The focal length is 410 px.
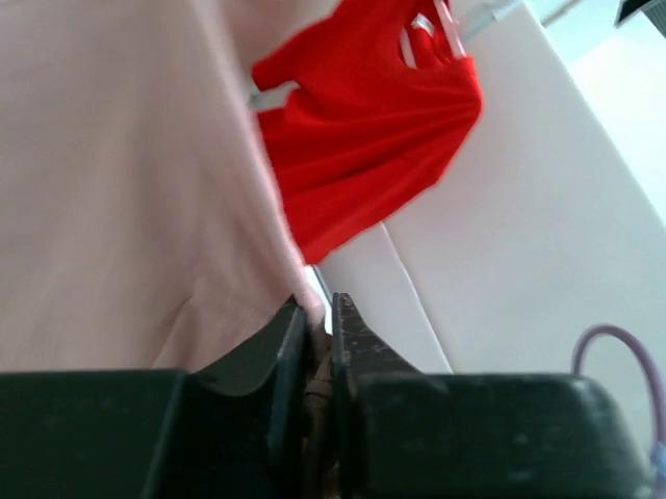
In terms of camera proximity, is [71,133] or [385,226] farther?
[385,226]

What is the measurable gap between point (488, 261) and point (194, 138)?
61.6cm

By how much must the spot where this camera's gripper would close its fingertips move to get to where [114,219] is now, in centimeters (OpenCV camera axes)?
(-9.0, -3.2, 2.6)

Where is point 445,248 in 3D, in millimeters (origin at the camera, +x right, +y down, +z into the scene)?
(193, -11, 716)

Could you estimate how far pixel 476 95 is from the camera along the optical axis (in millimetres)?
434

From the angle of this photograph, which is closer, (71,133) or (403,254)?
(71,133)

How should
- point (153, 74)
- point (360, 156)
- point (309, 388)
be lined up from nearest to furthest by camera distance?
1. point (309, 388)
2. point (153, 74)
3. point (360, 156)

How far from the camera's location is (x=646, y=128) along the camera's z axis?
1.431 meters

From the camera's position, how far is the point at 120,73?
173 millimetres

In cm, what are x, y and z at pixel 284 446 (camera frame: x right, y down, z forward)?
(-0.9, 3.2, 6.8)

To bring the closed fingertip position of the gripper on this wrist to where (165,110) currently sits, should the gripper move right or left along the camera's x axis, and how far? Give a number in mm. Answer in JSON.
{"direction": "left", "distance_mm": 64}

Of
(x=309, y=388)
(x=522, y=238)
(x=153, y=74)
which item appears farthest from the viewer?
(x=522, y=238)

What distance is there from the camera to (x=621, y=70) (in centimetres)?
146.3

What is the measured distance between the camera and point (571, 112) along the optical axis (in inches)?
23.75

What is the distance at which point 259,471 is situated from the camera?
0.198 ft

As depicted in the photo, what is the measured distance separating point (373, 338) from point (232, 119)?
0.090 meters

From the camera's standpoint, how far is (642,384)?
59.4cm

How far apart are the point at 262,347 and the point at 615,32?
1.903 m

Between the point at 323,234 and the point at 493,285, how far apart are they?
348mm

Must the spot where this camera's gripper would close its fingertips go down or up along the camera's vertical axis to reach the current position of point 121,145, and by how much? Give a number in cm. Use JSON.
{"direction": "up", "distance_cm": 6.4}

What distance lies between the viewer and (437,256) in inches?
28.52

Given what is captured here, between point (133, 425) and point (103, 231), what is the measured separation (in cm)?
17.0

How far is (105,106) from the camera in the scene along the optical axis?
175 mm

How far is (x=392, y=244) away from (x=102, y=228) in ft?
2.032

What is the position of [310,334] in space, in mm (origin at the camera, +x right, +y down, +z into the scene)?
(-7, 22, 116)

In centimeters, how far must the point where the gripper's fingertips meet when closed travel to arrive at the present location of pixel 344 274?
66.4

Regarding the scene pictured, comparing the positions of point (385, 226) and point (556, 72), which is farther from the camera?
point (385, 226)
